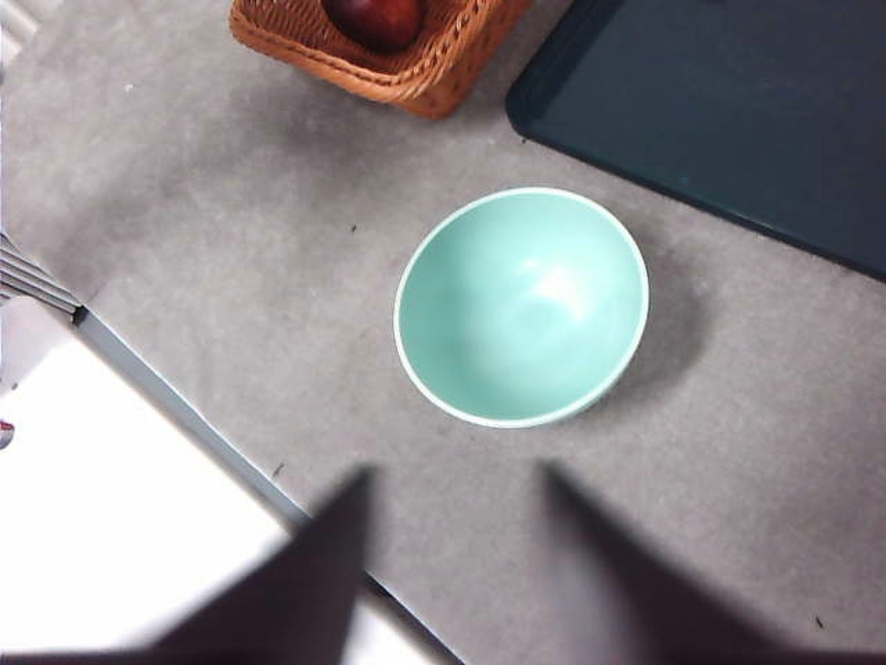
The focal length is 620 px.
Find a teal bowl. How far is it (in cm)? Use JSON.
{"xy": [521, 308], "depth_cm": 34.4}
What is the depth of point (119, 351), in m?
0.440
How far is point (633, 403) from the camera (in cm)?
31.0
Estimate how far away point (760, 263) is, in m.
0.313
